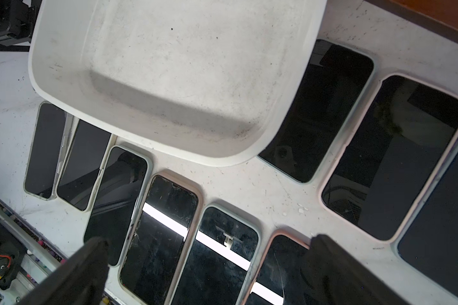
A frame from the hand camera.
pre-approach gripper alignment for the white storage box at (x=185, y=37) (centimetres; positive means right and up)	[-3, 6]
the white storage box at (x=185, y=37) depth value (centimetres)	31
